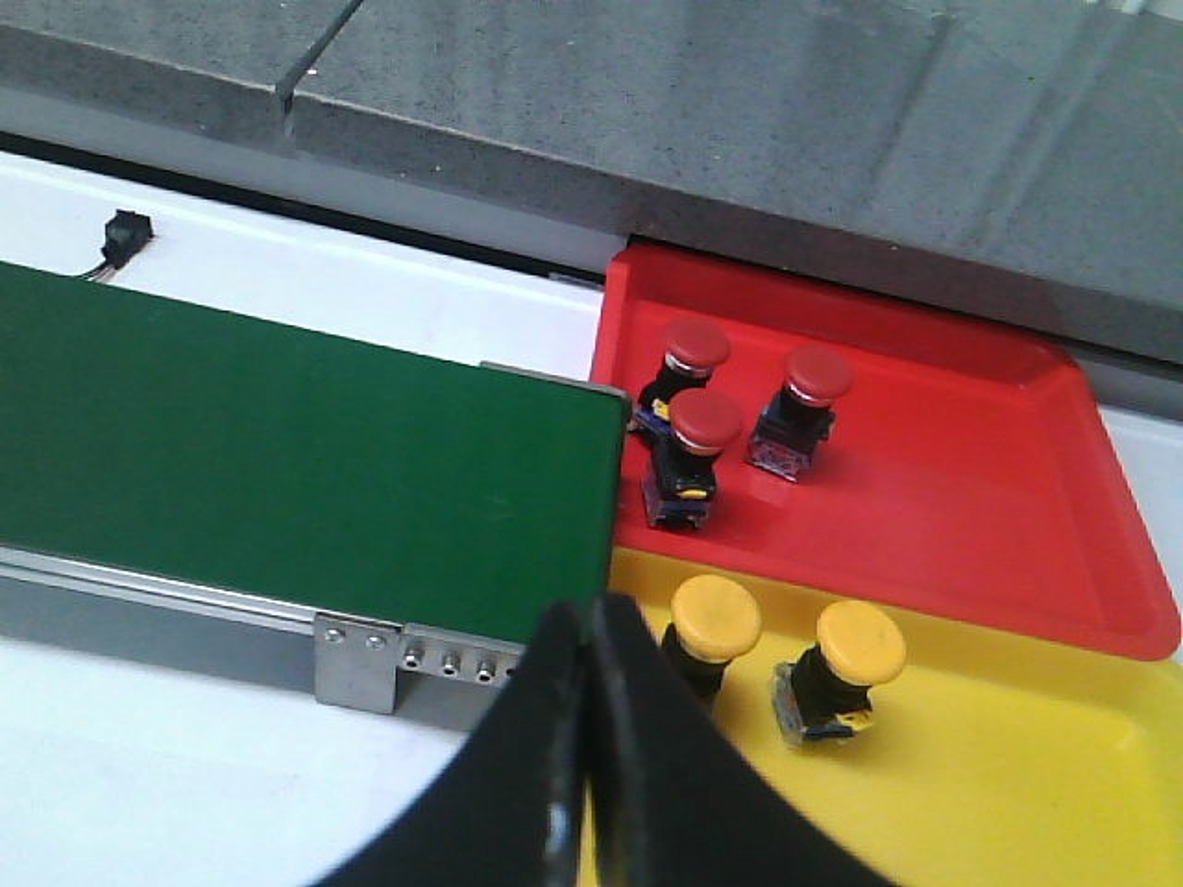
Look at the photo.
The real width of the cap near (712, 608) is roughly 3.6 cm.
Along the camera's viewing axis, the yellow tray near (1021, 758) is 43.8 cm out.
Of the pair the cap near (712, 608) and the shallow red plastic tray near (967, 498), the one farther out is the shallow red plastic tray.
